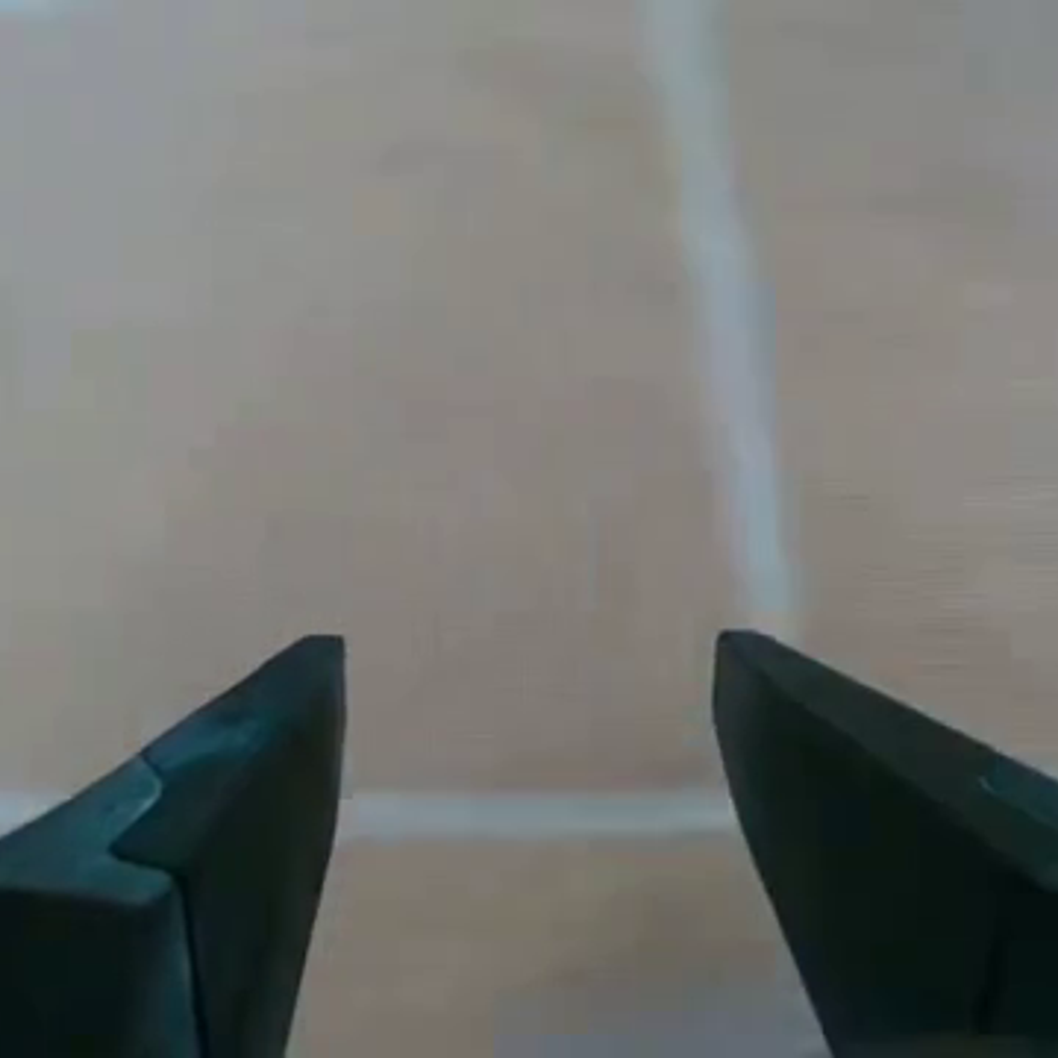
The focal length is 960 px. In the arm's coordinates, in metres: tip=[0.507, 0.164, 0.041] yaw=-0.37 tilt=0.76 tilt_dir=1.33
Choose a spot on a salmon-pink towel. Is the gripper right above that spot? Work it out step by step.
Salmon-pink towel: pixel (386, 383)
Where the gripper would land: (551, 747)
Error right in the picture ~ -0.025 m
Error up in the picture ~ 0.062 m
Picture right, in the arm's axes = (cos(yaw), sin(yaw)) = (cos(-0.37), sin(-0.37)) = (0.932, -0.362)
Picture up, in the arm's axes = (-sin(yaw), cos(yaw)) = (0.362, 0.932)
Move = error right * picture right + error up * picture up = -0.025 * (0.932, -0.362) + 0.062 * (0.362, 0.932) = (-0.001, 0.067) m
Goal = tip + move = (0.507, 0.164) + (-0.001, 0.067) = (0.506, 0.231) m
Length of the move = sqrt((-0.001)**2 + 0.067**2) = 0.067 m
Lined up (within 0.02 m)? 0.067 >= 0.02, so no
